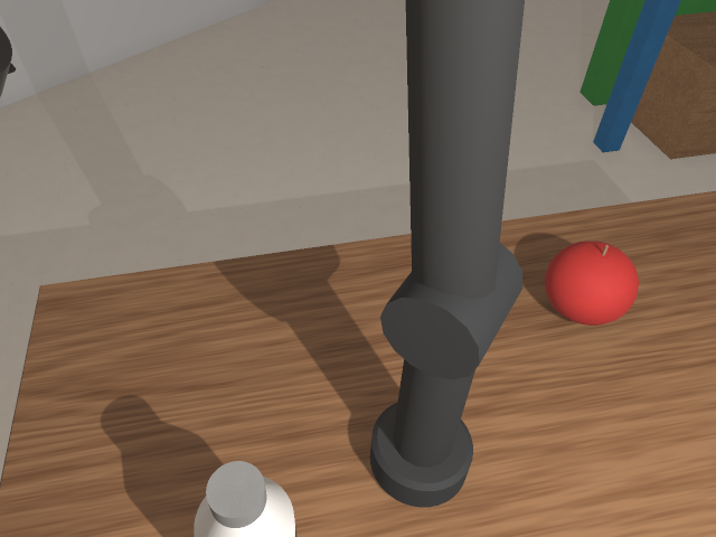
Prompt: Is it the case that the point at (395, 97) lies farther from the camera than the point at (238, 450)? True or false?
Response: true

Prompt: What's the z-distance of the point at (442, 393) from the camera? Reply in plain English.
Response: About 35.5 centimetres from the camera.

Prompt: So how far away from us is the point at (107, 431) in this picture? Reply in plain English.
Response: 46.9 centimetres or so.

Prompt: Is the point at (401, 119) more distant from the camera than 500 centimetres? True or false?
Response: false

Prompt: Between the point at (401, 119) and the point at (107, 431), what's the distance? Reply in plain English.
Response: Roughly 229.8 centimetres in a straight line.

Prompt: What's the spatial distance between the point at (442, 393) and the point at (398, 408)? Reply in plain English.
Response: It's about 5.7 centimetres.

Prompt: Measure the straight-line distance from the point at (395, 97) to the point at (238, 450). Reply in plain English.
Response: I get 245.8 centimetres.

